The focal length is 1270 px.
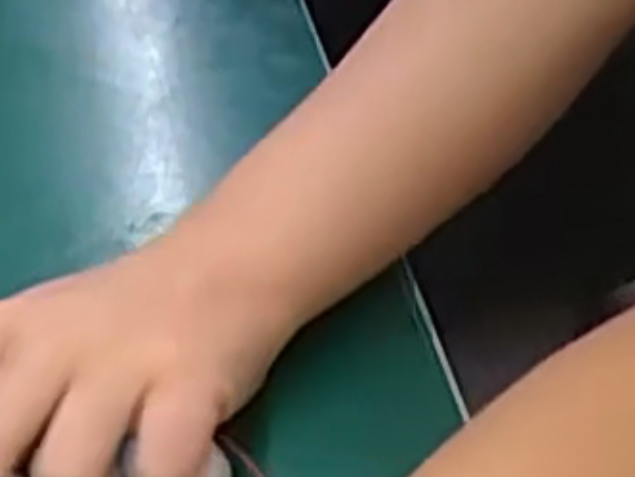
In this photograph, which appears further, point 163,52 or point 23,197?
point 163,52

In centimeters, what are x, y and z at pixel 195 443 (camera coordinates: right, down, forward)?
(-3.8, 6.3, 39.4)

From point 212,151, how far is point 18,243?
101 mm

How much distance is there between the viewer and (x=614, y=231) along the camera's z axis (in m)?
1.056

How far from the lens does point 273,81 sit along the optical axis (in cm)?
66.2

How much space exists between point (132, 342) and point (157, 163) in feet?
0.648

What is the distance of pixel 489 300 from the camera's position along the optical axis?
41.62 inches

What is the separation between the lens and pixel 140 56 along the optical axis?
678 millimetres

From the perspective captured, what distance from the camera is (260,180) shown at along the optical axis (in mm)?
470

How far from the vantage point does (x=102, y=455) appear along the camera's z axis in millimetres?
377

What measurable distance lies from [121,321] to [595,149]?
2.075ft

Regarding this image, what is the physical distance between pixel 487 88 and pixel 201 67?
214 millimetres

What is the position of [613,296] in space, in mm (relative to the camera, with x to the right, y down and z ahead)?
(245, 48, 1090)

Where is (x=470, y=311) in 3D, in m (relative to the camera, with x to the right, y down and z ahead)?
(0.123, 0.059, 1.054)

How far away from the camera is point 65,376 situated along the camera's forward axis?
39.0 centimetres

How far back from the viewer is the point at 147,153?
600 mm

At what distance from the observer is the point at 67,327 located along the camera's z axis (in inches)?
15.91

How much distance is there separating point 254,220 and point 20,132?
0.232 m

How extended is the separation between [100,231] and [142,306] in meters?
0.149
